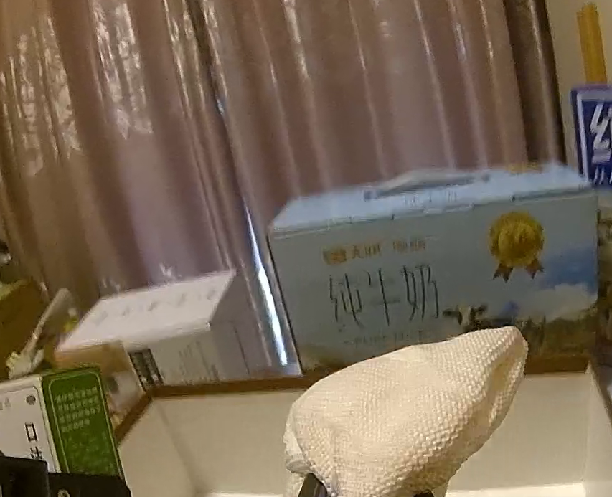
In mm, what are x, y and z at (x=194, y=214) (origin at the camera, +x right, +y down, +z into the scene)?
(-323, -107, 1544)

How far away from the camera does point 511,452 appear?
0.350 metres

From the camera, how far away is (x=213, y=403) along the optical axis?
404 millimetres

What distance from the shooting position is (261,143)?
1.429 meters

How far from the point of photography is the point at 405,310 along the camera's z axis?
448 millimetres

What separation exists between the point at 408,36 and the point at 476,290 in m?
1.012

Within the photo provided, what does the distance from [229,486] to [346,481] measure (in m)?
0.365

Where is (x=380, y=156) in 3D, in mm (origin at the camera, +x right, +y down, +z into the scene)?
(193, -248, 1412)

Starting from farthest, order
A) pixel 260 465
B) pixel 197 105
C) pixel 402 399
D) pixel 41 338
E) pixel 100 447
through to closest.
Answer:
pixel 197 105, pixel 41 338, pixel 260 465, pixel 100 447, pixel 402 399

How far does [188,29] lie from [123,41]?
0.223 metres

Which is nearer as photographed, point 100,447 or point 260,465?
point 100,447

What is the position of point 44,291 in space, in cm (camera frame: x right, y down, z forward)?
(-91.1, 11.0, 170.5)

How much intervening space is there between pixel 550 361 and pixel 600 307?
0.196 meters

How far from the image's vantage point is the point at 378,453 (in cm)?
11.4

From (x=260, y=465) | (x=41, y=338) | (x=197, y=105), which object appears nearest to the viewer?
(x=260, y=465)

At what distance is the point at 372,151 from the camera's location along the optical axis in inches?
55.58

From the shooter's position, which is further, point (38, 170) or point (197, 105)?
point (38, 170)

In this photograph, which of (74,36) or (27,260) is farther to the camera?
(27,260)

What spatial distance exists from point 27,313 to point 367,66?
1054 millimetres

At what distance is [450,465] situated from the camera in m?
0.111

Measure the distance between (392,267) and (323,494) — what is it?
334mm

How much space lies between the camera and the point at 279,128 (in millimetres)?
1431

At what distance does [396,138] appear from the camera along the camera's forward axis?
53.91 inches
